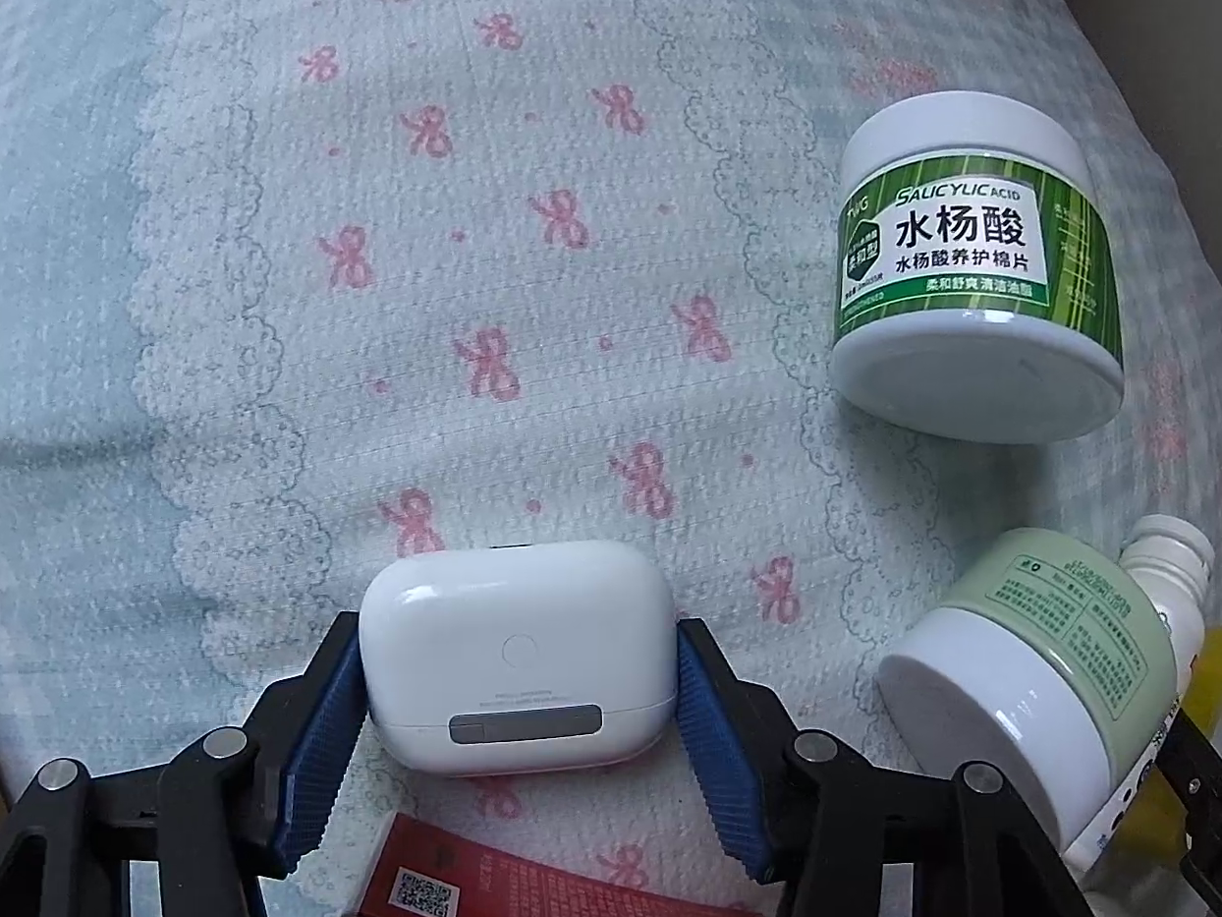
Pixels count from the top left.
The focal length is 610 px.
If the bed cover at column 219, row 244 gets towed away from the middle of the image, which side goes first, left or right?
Left.
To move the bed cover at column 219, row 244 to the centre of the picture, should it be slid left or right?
Right.
